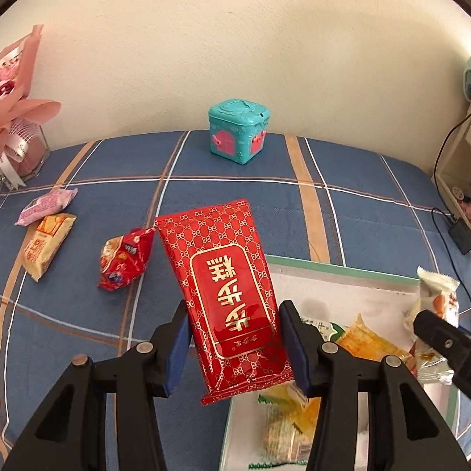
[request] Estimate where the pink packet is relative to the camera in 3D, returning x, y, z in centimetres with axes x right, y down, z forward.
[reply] [-25.8, -6.4, 23.0]
